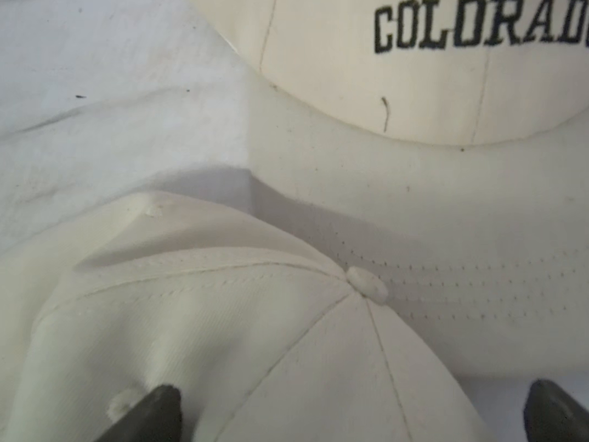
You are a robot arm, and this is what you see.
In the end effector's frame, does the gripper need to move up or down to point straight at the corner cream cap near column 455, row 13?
Up.

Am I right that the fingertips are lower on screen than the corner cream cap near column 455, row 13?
Yes.

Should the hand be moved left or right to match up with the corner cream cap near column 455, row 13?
Right.

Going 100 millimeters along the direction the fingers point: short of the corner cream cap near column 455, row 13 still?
No.

